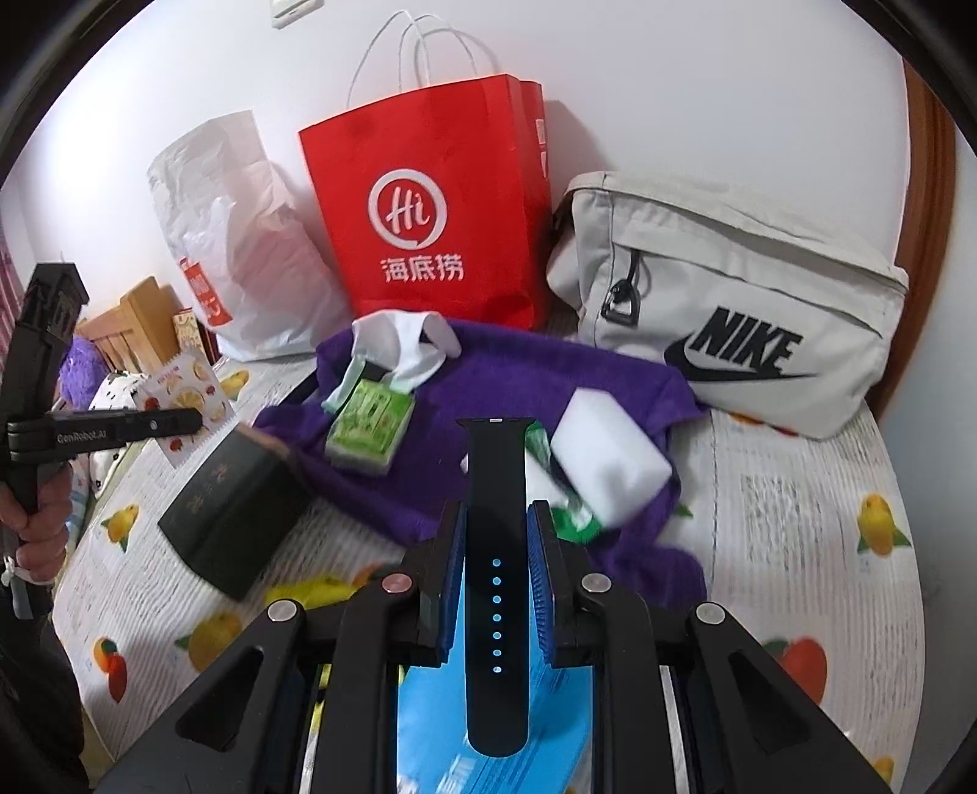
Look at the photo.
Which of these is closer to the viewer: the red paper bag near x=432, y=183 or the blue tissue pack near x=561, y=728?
the blue tissue pack
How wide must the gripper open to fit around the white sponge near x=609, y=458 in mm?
56 mm
